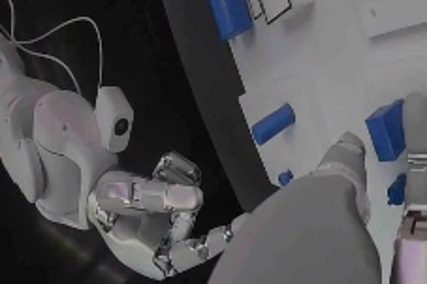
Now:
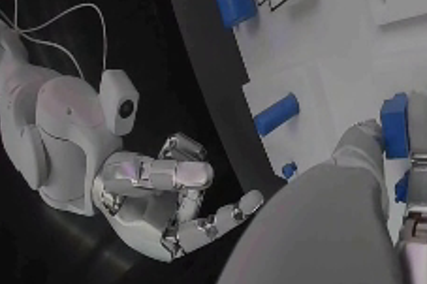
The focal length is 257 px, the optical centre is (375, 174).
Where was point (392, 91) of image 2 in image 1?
[384, 98]
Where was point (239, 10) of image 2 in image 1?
[236, 24]
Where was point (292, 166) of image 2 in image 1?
[288, 174]
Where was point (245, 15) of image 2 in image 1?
[241, 29]
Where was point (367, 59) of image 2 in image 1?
[359, 69]
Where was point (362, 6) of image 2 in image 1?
[353, 19]
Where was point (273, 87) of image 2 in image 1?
[269, 98]
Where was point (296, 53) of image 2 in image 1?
[291, 65]
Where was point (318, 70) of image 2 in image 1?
[313, 81]
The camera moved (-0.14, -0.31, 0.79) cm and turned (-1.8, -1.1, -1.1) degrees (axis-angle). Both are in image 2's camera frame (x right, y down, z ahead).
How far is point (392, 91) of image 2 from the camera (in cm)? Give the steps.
In image 1: (384, 98)
Lens distortion: too large to triangulate
Depth ~ 15.1 cm
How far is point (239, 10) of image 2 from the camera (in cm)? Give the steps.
In image 1: (236, 24)
Lens distortion: too large to triangulate
Depth ~ 19.8 cm
